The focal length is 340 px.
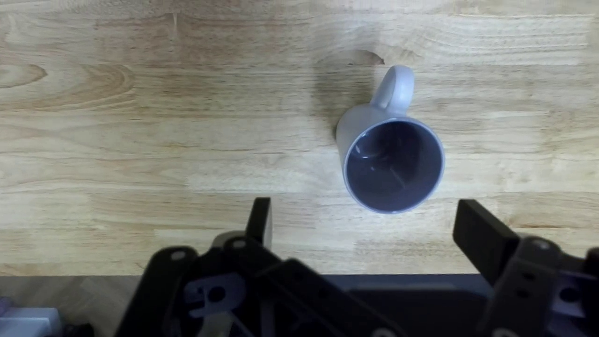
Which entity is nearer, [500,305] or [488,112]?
[500,305]

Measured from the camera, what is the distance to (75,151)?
409mm

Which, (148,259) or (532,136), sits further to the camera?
(148,259)

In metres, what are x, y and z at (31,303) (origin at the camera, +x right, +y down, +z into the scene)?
(-1.060, 0.524, 1.350)

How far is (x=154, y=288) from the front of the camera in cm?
9.3

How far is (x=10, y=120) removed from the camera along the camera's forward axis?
0.396m

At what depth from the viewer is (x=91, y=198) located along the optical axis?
430 millimetres

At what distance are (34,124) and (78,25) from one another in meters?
0.129

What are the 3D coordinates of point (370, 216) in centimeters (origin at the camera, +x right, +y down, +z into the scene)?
(8.9, 6.0, 44.3)

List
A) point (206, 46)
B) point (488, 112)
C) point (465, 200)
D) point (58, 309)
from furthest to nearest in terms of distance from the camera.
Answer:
point (58, 309) → point (488, 112) → point (206, 46) → point (465, 200)

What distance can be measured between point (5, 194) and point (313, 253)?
394 millimetres

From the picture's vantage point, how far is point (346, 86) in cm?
38.6

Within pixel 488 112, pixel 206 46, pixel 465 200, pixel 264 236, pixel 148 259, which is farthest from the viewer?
pixel 148 259

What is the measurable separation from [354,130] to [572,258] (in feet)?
0.652

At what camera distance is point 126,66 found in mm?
377

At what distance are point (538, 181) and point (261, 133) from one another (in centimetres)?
34.8

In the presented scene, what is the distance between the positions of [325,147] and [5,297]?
158.0 centimetres

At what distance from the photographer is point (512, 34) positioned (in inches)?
14.54

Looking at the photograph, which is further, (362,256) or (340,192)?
(362,256)

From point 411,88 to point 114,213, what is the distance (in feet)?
1.257

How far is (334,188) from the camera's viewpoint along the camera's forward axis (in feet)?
1.408

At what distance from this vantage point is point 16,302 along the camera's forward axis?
1347 millimetres

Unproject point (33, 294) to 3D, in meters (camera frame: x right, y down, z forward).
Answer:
(-1.039, 0.482, 1.336)
